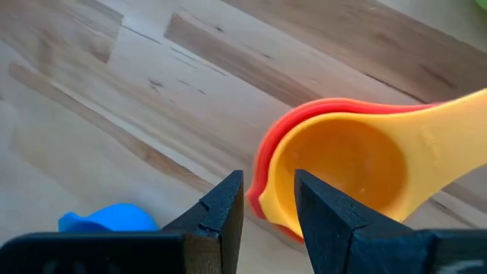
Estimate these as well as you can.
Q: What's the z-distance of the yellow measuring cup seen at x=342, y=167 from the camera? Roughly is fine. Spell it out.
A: Fifteen centimetres.
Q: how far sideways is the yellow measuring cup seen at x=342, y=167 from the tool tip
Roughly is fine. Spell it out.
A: Right: five centimetres.
